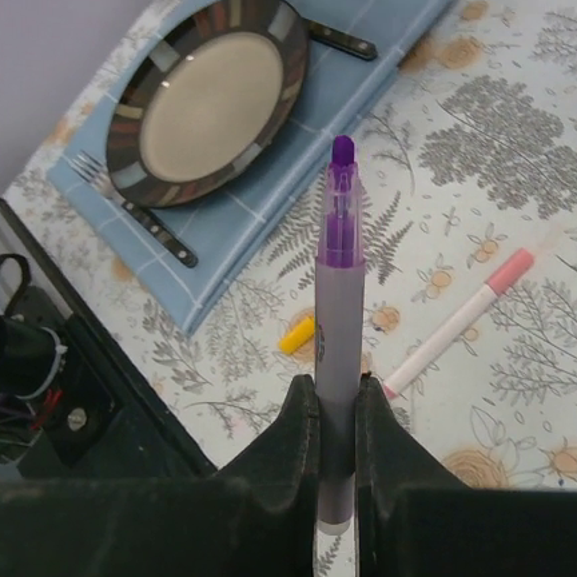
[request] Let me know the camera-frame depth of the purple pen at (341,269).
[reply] Looks like 110 mm.
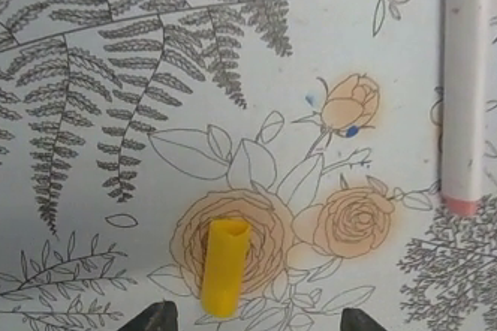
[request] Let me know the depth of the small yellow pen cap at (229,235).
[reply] Looks like 178 mm.
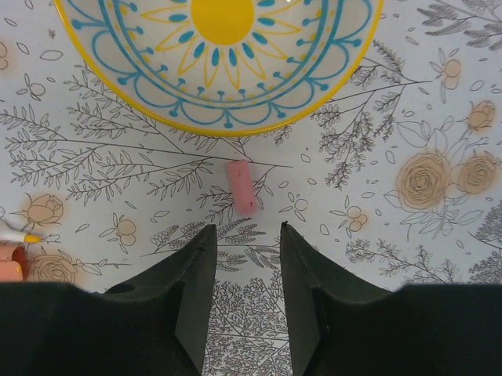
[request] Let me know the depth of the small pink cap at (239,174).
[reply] Looks like 180 mm.
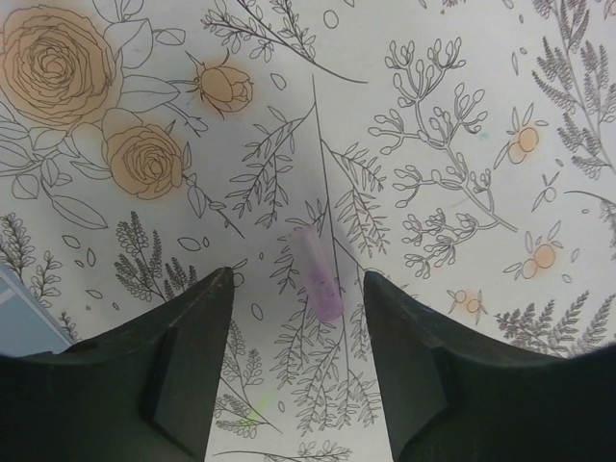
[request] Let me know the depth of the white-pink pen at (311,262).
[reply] Looks like 159 mm.
